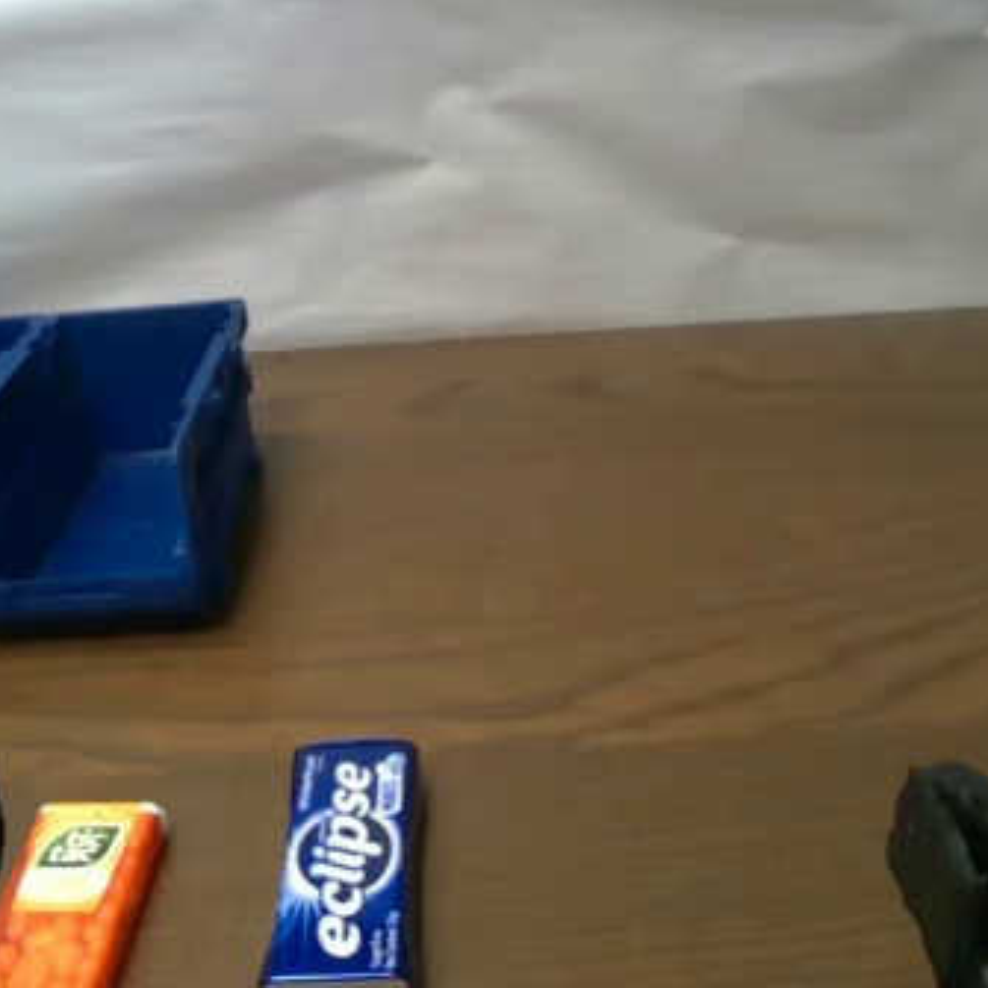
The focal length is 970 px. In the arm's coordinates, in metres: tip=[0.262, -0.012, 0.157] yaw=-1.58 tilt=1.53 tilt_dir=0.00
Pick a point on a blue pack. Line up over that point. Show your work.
Blue pack: at (349, 856)
Spot straight below the gripper: below the picture
Gap right in the picture ≈ -0.040 m
Gap up in the picture ≈ 0.099 m
Picture right, in the arm's axes = (cos(yaw), sin(yaw)) = (cos(-1.58), sin(-1.58)) = (-0.009, -1.000)
Picture up, in the arm's axes = (-sin(yaw), cos(yaw)) = (1.000, -0.009)
Move = gap right · picture right + gap up · picture up = -0.040 · (-0.009, -1.000) + 0.099 · (1.000, -0.009) = (0.099, 0.039) m
New position = tip + move = (0.262, -0.012) + (0.099, 0.039) = (0.361, 0.027) m
Length of the move = √(0.099² + 0.039²) = 0.106 m
Lined up before moving (within 0.02 m)? 0.106 ≥ 0.02, so no
